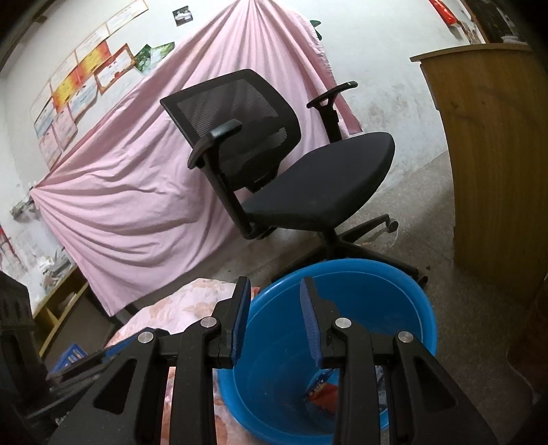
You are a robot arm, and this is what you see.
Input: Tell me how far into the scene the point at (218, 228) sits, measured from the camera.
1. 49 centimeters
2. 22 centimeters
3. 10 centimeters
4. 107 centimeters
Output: 4. 107 centimeters
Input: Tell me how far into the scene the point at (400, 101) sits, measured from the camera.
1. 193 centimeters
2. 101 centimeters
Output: 2. 101 centimeters
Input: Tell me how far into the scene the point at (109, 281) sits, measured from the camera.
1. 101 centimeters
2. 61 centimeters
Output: 1. 101 centimeters
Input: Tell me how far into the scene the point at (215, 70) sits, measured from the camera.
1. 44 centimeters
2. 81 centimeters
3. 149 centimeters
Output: 2. 81 centimeters
